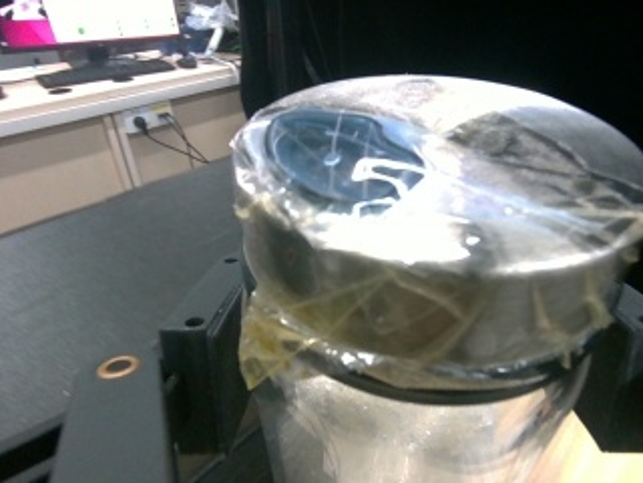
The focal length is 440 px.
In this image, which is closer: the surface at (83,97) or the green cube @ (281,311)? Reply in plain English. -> I can't spot any green cube.
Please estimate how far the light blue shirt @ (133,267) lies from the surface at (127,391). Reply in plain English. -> There isn't a light blue shirt in this view.
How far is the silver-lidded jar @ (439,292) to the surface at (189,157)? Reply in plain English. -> My estimate is 1.88 metres.
